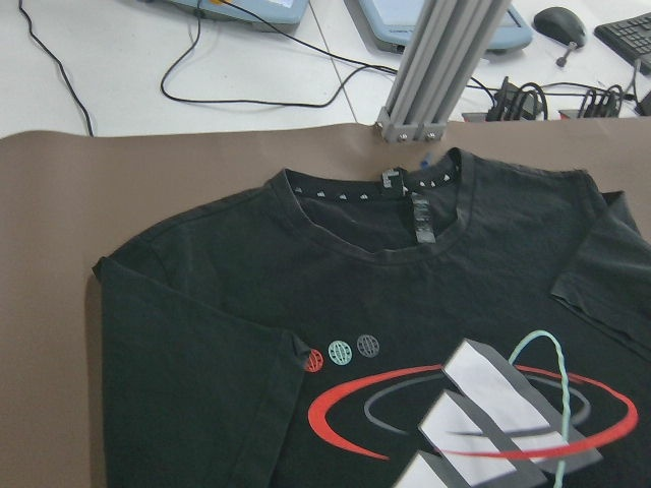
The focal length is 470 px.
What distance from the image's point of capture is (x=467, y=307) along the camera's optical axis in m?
0.396

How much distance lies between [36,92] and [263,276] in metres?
0.430

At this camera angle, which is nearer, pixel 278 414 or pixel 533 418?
pixel 278 414

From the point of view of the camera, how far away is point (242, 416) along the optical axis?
0.315 meters

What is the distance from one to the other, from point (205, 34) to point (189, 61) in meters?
0.071

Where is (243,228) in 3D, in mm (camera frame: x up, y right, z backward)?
(16, -69, -394)

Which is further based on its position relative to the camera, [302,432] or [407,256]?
[407,256]

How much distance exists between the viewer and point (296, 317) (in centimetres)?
36.2

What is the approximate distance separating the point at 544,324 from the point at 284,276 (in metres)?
0.225

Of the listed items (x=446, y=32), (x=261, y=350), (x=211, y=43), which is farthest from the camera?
(x=211, y=43)

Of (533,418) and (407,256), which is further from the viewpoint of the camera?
(407,256)

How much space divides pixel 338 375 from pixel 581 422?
19.0cm

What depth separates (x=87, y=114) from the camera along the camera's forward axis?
57.6 centimetres

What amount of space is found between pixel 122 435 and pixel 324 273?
183 mm

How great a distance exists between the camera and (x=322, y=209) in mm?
421

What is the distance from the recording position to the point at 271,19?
71.5 centimetres

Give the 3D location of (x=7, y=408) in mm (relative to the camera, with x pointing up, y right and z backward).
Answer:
(-101, -198, -293)

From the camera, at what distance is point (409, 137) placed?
48.4cm

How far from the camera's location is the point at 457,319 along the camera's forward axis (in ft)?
1.275

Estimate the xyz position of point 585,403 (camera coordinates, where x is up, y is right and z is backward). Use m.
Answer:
(-0.122, 0.202, -0.368)

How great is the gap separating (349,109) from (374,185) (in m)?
0.267

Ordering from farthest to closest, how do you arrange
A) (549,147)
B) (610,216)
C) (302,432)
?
1. (549,147)
2. (610,216)
3. (302,432)

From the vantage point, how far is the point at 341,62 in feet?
2.403
